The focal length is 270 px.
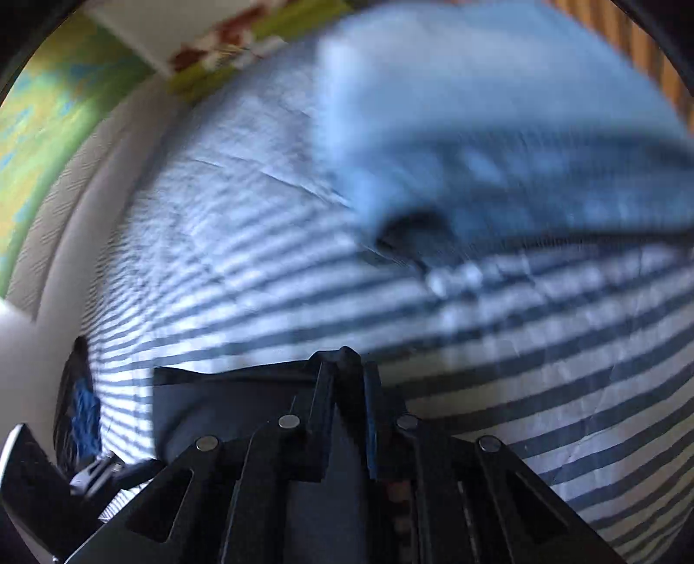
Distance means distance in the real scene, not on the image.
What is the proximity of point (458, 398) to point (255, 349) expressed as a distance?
0.466ft

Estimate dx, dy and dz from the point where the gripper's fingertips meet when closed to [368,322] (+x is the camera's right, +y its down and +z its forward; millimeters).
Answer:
(11, -21, 24)

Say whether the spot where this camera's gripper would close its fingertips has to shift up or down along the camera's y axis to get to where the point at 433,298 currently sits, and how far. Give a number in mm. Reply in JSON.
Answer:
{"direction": "up", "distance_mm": 35}

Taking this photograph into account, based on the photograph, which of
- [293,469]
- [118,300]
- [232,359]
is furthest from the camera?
[118,300]

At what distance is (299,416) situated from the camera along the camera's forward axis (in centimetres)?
8.0

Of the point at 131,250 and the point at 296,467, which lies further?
the point at 131,250

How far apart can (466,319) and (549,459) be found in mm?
95

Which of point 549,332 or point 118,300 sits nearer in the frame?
point 549,332

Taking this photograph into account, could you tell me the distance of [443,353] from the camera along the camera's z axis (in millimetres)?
133

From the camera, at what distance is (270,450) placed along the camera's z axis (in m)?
0.06

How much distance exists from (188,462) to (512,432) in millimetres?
140

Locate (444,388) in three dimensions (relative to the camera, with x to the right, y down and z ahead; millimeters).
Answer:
(50, 48, 128)

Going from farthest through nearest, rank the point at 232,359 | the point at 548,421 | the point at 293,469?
the point at 232,359, the point at 548,421, the point at 293,469

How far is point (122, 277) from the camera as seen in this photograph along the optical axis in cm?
37.7

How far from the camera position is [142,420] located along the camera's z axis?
22.1 centimetres

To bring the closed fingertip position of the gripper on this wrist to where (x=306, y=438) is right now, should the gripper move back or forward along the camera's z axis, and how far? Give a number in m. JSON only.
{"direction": "back", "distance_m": 0.057}

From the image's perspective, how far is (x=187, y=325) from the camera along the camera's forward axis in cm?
23.3

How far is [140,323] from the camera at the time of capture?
11.15 inches

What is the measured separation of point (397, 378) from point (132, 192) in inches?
41.12

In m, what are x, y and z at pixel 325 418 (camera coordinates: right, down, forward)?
(-0.007, 0.040, 0.081)

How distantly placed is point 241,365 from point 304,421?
0.434 feet

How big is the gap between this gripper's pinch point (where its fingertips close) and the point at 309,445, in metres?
0.06

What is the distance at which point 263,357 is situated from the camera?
181 millimetres

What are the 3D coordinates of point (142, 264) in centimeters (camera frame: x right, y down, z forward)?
(-34.1, -5.1, 34.4)

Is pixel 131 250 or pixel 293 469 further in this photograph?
pixel 131 250

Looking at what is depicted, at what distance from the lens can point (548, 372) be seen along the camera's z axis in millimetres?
108

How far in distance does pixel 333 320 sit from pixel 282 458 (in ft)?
0.35
